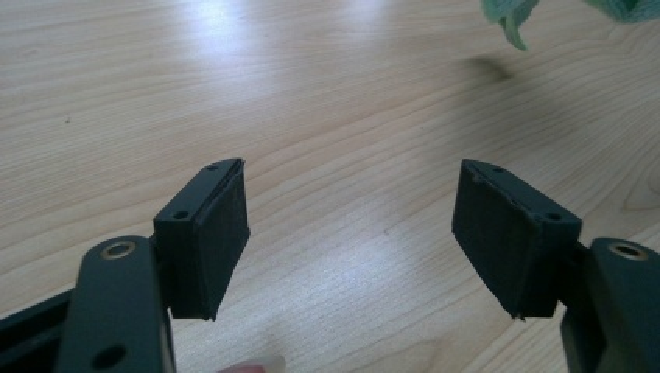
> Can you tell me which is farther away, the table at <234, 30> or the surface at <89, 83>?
The table at <234, 30>, it's more distant.
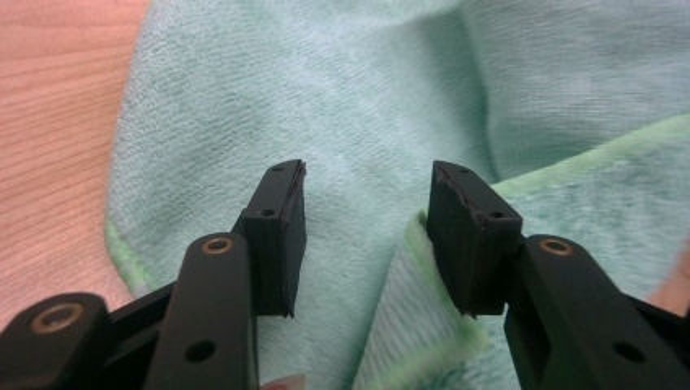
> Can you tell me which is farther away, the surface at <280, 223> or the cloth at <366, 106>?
The cloth at <366, 106>, it's more distant.
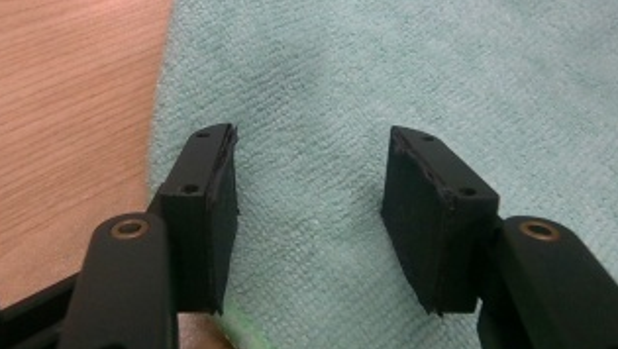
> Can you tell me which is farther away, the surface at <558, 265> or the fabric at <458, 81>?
The fabric at <458, 81>, it's more distant.
